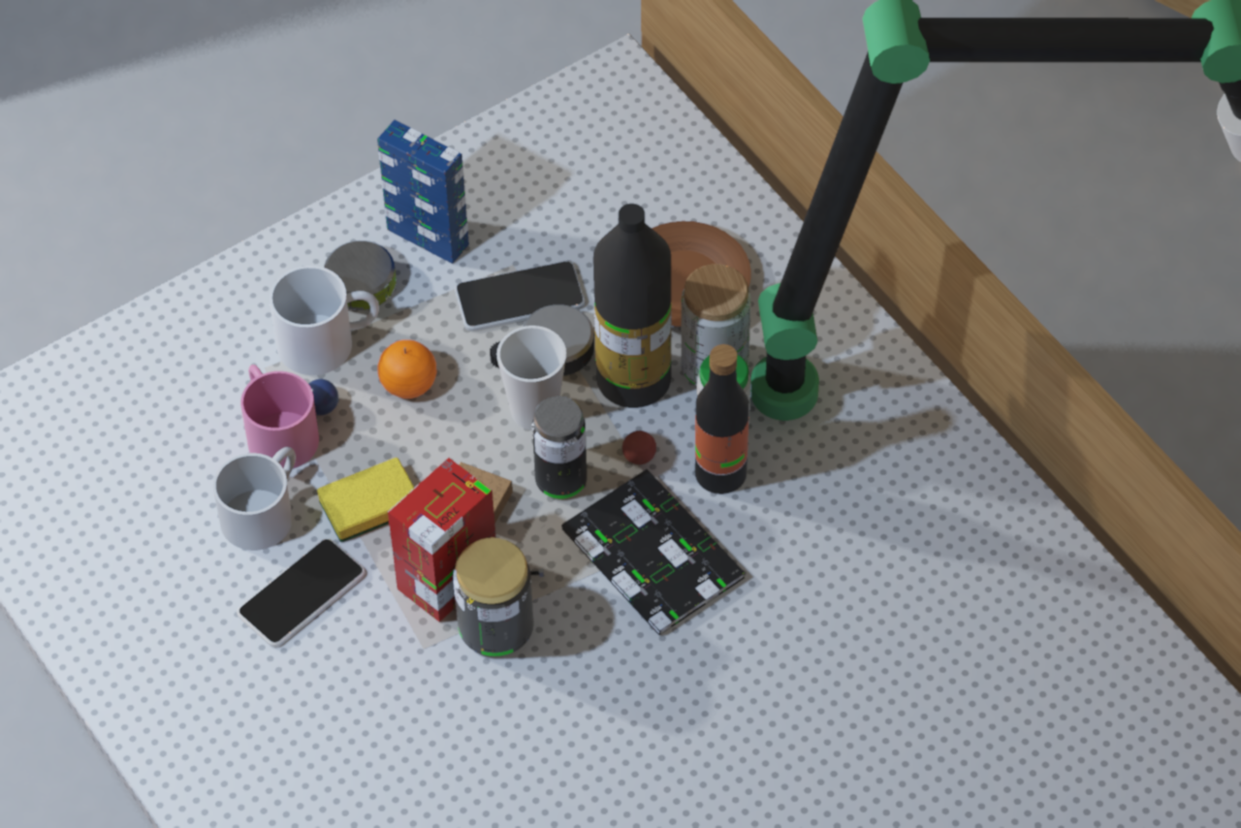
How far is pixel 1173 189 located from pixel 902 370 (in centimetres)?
119.2

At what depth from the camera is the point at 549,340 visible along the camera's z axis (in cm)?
401.8

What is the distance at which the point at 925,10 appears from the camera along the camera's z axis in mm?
5369

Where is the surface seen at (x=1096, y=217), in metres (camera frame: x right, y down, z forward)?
(0.698, -0.288, 5.135)

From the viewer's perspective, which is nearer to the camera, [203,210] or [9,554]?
[9,554]

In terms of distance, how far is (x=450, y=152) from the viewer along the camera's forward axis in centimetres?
408.1

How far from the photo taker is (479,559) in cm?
381.8

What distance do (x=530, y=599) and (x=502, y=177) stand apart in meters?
0.657

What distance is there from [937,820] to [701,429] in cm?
51.4

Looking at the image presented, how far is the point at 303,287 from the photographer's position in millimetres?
4115

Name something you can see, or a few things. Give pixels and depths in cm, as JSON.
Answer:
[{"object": "jar", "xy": [714, 315], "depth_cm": 397.5}, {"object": "bottle", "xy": [721, 426], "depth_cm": 390.1}]

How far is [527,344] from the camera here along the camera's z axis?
403.2cm

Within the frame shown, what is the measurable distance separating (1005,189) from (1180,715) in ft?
4.862

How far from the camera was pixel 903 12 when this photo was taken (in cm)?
357.3

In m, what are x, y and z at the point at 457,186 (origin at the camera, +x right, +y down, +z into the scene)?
(-0.192, -0.267, 4.112)

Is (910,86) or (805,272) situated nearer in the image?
(805,272)

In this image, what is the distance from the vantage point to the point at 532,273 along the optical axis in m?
4.187
